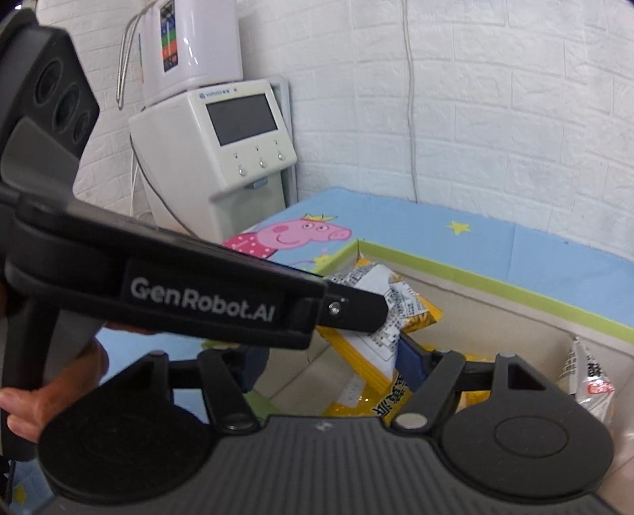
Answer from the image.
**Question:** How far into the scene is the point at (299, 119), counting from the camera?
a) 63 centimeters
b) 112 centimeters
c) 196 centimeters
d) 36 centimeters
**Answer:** a

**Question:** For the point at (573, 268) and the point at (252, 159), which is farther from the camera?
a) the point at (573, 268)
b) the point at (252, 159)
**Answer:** b

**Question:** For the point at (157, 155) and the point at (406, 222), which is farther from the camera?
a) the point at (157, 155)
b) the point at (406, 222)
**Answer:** a

